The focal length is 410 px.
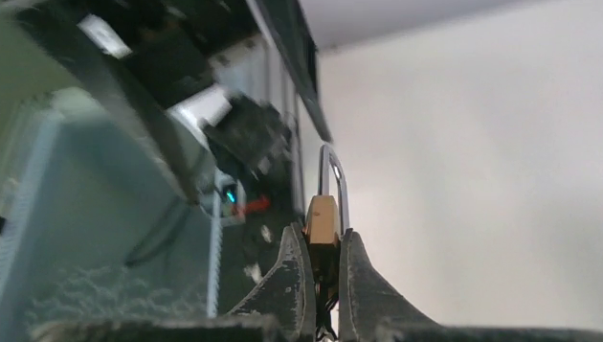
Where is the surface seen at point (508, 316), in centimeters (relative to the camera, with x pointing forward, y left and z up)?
(41.1, -21.9, -15.3)

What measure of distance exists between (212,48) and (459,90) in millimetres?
456

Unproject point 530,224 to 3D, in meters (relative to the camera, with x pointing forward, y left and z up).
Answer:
(0.458, -0.268, -0.062)

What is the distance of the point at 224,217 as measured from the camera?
1.907 feet

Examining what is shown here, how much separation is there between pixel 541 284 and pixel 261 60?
0.571 m

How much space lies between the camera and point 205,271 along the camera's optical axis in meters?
0.544

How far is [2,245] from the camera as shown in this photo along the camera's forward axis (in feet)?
2.223

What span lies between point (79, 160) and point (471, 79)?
2.175 ft

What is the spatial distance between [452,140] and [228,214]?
32.6 centimetres

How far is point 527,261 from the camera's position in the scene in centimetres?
43.7

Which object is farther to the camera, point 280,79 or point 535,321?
point 280,79

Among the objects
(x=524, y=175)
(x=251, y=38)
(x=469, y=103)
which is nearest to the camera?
(x=251, y=38)

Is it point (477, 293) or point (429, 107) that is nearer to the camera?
point (477, 293)

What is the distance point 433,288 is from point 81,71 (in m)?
0.396

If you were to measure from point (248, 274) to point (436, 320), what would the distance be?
234 mm

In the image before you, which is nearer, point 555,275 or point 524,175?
point 555,275

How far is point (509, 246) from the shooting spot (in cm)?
45.2

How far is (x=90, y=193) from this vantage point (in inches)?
27.21

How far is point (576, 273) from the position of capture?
1.359ft

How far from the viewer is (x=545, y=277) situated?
0.422 metres

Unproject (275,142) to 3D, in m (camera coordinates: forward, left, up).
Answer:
(0.495, 0.030, 0.034)

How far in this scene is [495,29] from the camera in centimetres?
65.1

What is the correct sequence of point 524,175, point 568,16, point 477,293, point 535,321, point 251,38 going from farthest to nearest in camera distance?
point 568,16
point 524,175
point 477,293
point 535,321
point 251,38
